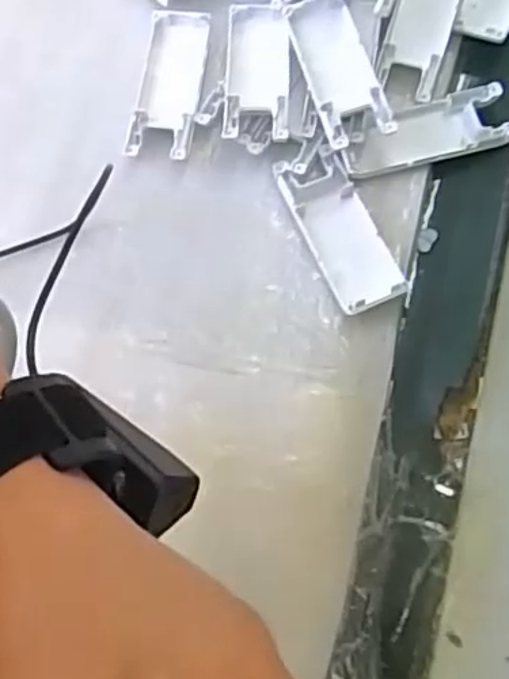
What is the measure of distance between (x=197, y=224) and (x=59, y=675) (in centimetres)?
31.0

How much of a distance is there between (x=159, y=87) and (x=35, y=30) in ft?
0.327

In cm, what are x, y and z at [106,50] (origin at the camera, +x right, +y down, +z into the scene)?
(-9.6, -18.7, 50.2)

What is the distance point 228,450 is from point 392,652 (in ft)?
0.413

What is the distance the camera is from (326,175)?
0.471 m

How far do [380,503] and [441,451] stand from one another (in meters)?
0.043

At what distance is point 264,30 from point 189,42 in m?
0.049

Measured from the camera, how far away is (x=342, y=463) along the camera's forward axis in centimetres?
42.0

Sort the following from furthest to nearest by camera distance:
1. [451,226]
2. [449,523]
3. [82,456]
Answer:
[451,226] → [449,523] → [82,456]

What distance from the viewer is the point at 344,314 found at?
0.445 metres

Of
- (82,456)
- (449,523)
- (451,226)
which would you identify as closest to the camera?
(82,456)

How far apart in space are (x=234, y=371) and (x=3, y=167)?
0.195 meters

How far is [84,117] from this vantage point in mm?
488

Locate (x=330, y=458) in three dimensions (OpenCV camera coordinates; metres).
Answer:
(0.040, 0.061, 0.421)

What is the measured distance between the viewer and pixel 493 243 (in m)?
0.449

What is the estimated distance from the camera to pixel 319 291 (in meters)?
0.452

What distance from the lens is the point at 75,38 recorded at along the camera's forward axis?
0.509 meters

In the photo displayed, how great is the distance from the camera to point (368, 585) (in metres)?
0.409

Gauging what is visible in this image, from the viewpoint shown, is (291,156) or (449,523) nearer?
(449,523)

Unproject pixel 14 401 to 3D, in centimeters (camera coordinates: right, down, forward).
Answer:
(-7.2, 1.8, 23.9)

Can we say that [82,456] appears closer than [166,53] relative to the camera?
Yes

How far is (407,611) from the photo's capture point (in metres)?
0.405
